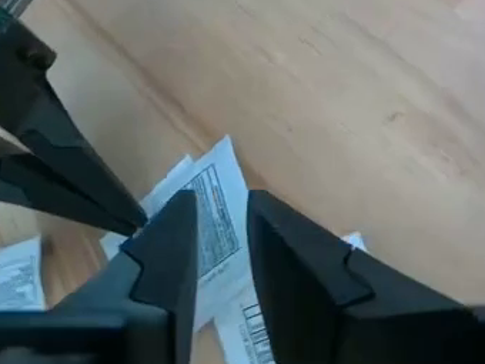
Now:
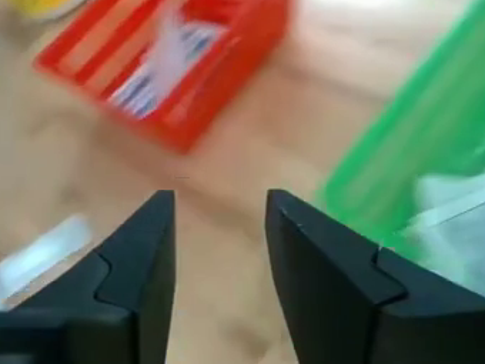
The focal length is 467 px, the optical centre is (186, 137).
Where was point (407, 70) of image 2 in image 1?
out of view
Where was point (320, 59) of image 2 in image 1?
out of view
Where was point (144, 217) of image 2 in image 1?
on the gripper
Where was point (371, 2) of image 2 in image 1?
out of view
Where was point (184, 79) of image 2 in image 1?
out of view
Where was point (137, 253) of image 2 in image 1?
on the gripper
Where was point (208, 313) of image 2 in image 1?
out of view
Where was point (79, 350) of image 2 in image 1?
on the gripper
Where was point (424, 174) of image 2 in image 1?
out of view
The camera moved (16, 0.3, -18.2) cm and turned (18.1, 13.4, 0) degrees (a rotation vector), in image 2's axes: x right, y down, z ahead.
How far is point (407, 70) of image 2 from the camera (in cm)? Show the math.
Match in image 1: out of view, so can't triangulate
Depth ≈ 26.4 cm
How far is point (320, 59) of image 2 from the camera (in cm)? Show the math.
Match in image 1: out of view, so can't triangulate
Depth ≈ 29.2 cm
